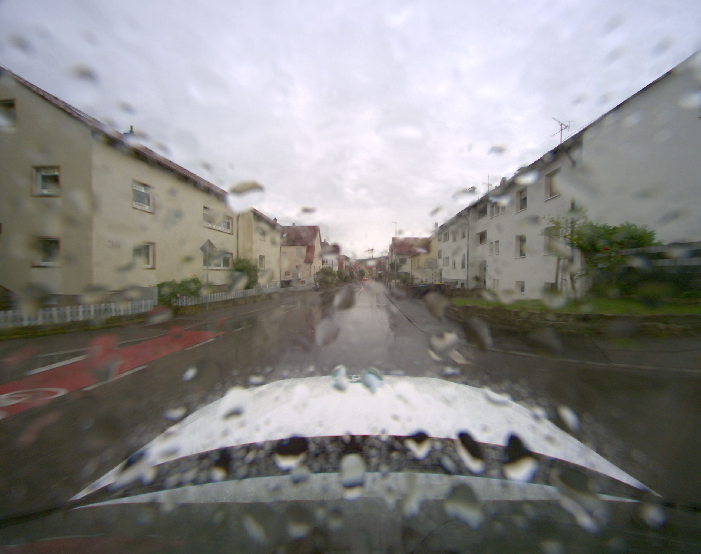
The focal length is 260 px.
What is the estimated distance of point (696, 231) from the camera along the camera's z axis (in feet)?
34.7

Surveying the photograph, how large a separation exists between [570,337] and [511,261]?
470 inches

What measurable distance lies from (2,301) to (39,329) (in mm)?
7314

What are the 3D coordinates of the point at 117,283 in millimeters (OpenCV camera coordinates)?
(-10444, 362, 11496)

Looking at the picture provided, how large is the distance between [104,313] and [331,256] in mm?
58793

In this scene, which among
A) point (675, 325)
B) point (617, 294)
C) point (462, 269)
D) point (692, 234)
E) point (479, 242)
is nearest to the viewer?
point (675, 325)

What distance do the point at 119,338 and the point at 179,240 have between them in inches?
415

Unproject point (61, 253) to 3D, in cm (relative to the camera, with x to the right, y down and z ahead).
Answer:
(-1178, -87, 1053)

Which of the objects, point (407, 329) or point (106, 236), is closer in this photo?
point (407, 329)

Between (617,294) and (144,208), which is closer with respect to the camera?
(617,294)

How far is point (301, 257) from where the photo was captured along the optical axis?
42731mm

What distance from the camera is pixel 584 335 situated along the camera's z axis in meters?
5.66

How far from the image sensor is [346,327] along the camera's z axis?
820 cm

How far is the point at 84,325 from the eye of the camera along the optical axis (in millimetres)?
6906

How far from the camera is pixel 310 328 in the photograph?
792 centimetres

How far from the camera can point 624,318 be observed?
5514 mm

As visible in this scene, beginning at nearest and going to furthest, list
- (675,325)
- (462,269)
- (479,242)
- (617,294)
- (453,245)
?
(675,325) < (617,294) < (479,242) < (462,269) < (453,245)

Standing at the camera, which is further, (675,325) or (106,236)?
(106,236)

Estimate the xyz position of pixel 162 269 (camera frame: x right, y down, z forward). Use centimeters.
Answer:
(-1027, -29, 1399)

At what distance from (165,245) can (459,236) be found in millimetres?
22685

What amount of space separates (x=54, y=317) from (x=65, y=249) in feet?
14.9

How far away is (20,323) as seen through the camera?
6.39m

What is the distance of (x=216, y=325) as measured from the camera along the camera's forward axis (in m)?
12.5
